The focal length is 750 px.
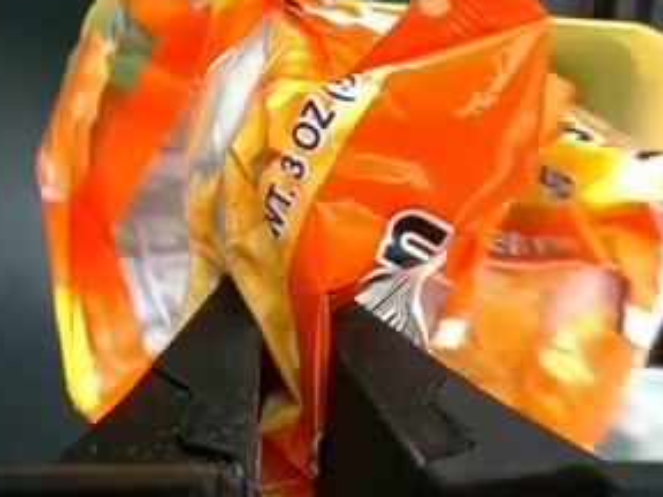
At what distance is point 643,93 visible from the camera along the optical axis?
26.7cm

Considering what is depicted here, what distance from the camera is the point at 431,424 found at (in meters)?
0.068

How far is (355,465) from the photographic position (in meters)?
0.077

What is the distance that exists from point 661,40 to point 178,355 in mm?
240

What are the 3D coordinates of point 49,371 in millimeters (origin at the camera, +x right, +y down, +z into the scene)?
(-122, 53, 315)

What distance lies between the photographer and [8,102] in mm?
285

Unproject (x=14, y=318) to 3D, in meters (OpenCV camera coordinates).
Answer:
(-0.135, 0.030, 0.308)

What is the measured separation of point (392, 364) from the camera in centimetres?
7.9

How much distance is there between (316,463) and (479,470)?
35mm

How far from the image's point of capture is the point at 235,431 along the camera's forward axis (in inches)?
2.56

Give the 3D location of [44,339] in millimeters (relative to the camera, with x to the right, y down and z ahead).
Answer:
(-123, 39, 311)

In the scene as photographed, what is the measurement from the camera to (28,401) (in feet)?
1.042

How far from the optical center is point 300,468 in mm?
96

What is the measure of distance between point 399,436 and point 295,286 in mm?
32

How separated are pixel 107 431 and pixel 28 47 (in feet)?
0.847

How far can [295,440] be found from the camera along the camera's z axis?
94 millimetres
